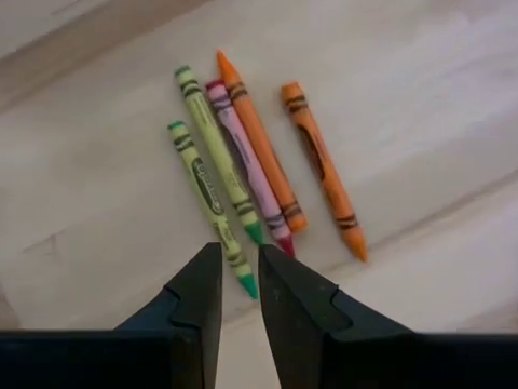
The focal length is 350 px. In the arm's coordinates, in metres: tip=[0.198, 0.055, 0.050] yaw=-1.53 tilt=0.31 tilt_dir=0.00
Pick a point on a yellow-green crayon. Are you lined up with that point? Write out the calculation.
Yellow-green crayon: pixel (212, 205)
Going straight down, the gripper lands at: (229, 232)
Error right in the picture ≈ -0.009 m
Error up in the picture ≈ 0.012 m
Picture right, in the arm's axes = (cos(yaw), sin(yaw)) = (cos(-1.53), sin(-1.53)) = (0.041, -0.999)
Picture up, in the arm's axes = (-sin(yaw), cos(yaw)) = (0.999, 0.041)
Move = error right × picture right + error up × picture up = -0.009 × (0.041, -0.999) + 0.012 × (0.999, 0.041) = (0.012, 0.009) m
Goal = tip + move = (0.198, 0.055) + (0.012, 0.009) = (0.210, 0.064) m
Distance to move = √(0.012² + 0.009²) = 0.015 m
Lined up (within 0.02 m)? 0.015 < 0.02, so yes
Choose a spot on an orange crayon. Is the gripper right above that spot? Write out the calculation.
Orange crayon: pixel (290, 93)
Going straight down, the gripper lands at: (229, 232)
Error right in the picture ≈ 0.029 m
Error up in the picture ≈ 0.065 m
Picture right, in the arm's axes = (cos(yaw), sin(yaw)) = (cos(-1.53), sin(-1.53)) = (0.041, -0.999)
Picture up, in the arm's axes = (-sin(yaw), cos(yaw)) = (0.999, 0.041)
Move = error right × picture right + error up × picture up = 0.029 × (0.041, -0.999) + 0.065 × (0.999, 0.041) = (0.066, -0.026) m
Goal = tip + move = (0.198, 0.055) + (0.066, -0.026) = (0.264, 0.029) m
Distance to move = √(0.066² + (-0.026)²) = 0.071 m
Lined up (within 0.02 m)? 0.071 ≥ 0.02, so no
